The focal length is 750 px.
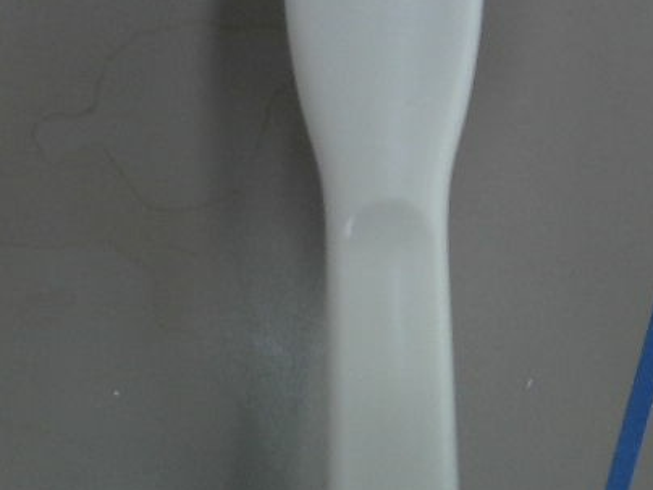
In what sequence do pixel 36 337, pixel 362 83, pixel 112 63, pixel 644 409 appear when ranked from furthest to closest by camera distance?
1. pixel 644 409
2. pixel 36 337
3. pixel 112 63
4. pixel 362 83

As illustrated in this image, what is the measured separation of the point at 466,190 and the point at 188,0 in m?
0.12

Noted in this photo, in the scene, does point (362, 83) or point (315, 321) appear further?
point (315, 321)

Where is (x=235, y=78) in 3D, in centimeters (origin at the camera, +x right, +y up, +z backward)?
(-3.3, 6.0, -26.5)

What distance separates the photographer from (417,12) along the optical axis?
0.570ft

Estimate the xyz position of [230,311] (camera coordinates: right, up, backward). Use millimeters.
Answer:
(-36, -25, -284)

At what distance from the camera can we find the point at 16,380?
0.28 m

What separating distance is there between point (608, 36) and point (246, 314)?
0.555ft

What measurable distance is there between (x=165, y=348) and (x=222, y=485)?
60 millimetres

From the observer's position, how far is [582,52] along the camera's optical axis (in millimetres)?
271

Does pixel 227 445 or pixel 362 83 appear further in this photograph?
pixel 227 445

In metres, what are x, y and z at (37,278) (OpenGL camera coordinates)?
(-0.106, -0.012, -0.276)

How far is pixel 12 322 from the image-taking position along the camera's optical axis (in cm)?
27.9

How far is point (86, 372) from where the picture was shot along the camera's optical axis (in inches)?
11.25

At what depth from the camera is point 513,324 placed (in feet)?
0.96

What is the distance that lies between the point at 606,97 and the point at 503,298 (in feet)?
0.28

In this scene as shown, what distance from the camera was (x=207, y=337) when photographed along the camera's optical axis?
0.938 ft

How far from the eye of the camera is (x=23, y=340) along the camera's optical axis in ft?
0.92

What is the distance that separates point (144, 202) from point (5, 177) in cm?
5.0

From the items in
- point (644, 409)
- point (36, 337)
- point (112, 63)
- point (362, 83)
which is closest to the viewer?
point (362, 83)

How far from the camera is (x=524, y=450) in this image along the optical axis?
0.31 m

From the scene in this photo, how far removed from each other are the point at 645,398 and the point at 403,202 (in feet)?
0.59
